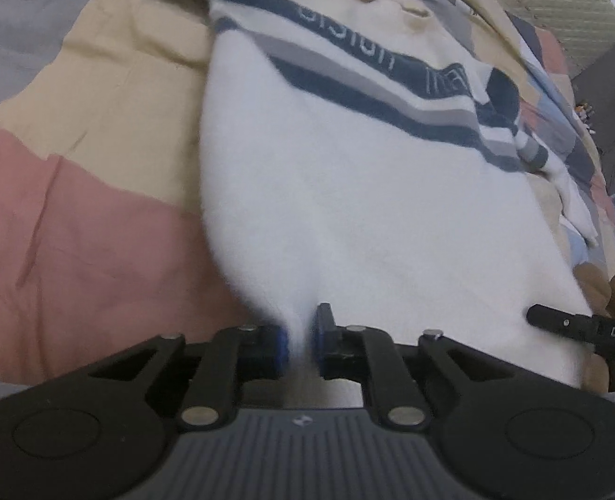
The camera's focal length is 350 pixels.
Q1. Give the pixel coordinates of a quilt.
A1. (71, 241)

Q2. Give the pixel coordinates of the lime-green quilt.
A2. I don't see a lime-green quilt.

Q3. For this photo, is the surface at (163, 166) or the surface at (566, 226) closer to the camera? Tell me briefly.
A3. The surface at (163, 166), it seems.

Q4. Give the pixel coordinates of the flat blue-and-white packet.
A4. I can't answer that: there isn't a flat blue-and-white packet in the photo.

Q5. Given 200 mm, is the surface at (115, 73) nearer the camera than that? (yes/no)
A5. No

